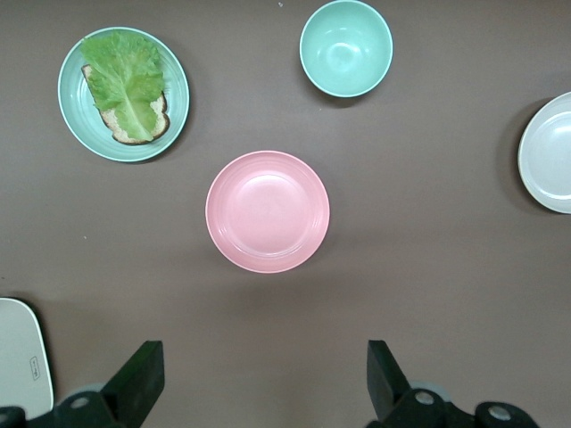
Distance the end effector must still advance to come level with the pink plate at [266, 201]?
A) 0.20 metres
B) 0.42 metres
C) 0.87 metres
B)
In the wrist camera image, what side-to-side and up-down translation aligns the tool tip with the pink plate at [266, 201]?
A) left: 0.03 metres, up: 0.05 metres
B) right: 0.03 metres, up: 0.05 metres
C) left: 0.03 metres, down: 0.05 metres
D) right: 0.03 metres, down: 0.05 metres
A)
